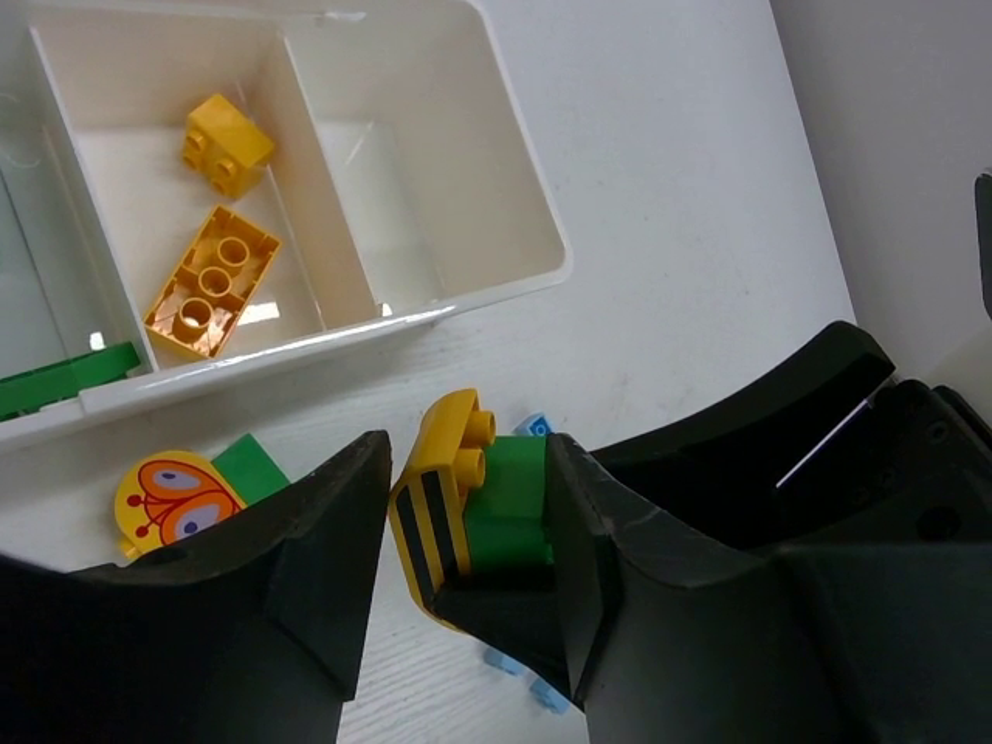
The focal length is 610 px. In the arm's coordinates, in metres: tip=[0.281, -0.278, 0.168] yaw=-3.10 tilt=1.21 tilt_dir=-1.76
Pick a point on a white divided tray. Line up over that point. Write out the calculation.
White divided tray: at (400, 194)
Spot straight below the gripper: (475, 446)
Offset right in the picture ≈ 0.040 m, ignoring height (the point only appears left of the landing spot because of the viewpoint)
Offset up in the picture ≈ 0.166 m
Picture right, in the arm's axes = (cos(yaw), sin(yaw)) = (cos(-3.10), sin(-3.10)) = (-0.999, -0.042)
Picture up, in the arm's axes = (-sin(yaw), cos(yaw)) = (0.042, -0.999)
Move = offset right × picture right + offset up × picture up = 0.040 × (-0.999, -0.042) + 0.166 × (0.042, -0.999) = (-0.033, -0.168) m
Goal = tip + move = (0.281, -0.278) + (-0.033, -0.168) = (0.248, -0.446) m
Length of the move = √((-0.033)² + (-0.168)²) = 0.171 m
Lined up before moving (within 0.02 m)? 0.171 ≥ 0.02, so no
